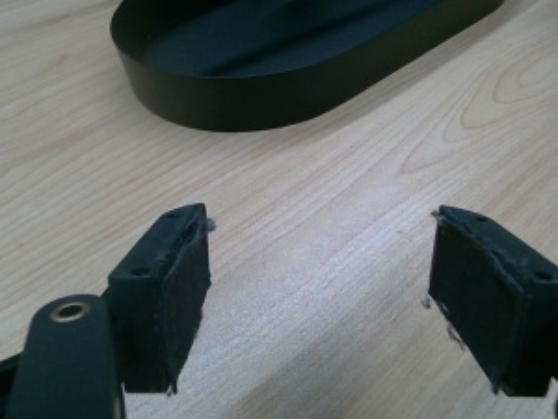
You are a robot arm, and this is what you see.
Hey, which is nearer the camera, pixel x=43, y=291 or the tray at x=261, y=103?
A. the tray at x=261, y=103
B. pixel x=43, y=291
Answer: B
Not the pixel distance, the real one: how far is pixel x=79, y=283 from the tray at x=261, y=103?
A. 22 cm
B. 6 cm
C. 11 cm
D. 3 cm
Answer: C
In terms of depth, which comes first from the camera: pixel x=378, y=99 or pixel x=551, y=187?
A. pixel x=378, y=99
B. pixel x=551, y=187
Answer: B
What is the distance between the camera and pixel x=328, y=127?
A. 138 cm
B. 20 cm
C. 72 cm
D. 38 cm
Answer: B
